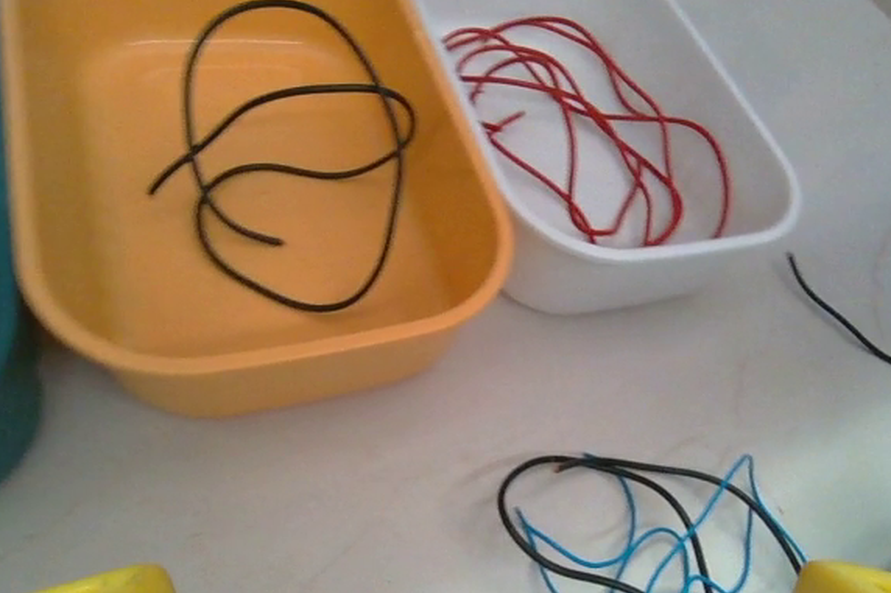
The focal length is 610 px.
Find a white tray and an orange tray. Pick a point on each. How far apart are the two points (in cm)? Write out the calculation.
White tray: pixel (628, 276), depth: about 26.4 cm
Orange tray: pixel (256, 329), depth: about 25.8 cm
Offset across the image: about 16.0 cm
Depth offset = 26.4 - 25.8 = 0.6 cm
Straight-line distance = sqrt(offset across the image^2 + depth offset^2) = sqrt(16.0^2 + 0.6^2) = 16.0 cm
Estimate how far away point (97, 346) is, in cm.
17.5
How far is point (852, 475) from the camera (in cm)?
30.3
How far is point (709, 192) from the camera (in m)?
0.346
